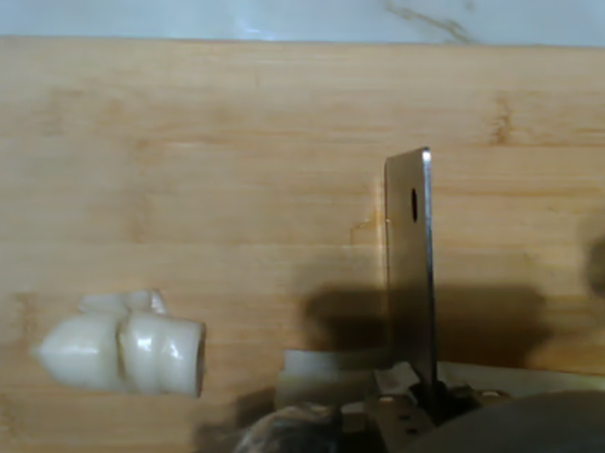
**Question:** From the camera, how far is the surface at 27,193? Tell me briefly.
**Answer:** 9.8 inches.

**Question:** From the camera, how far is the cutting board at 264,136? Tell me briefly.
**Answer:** 9.9 inches.

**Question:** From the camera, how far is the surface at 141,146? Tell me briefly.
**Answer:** 9.8 inches.

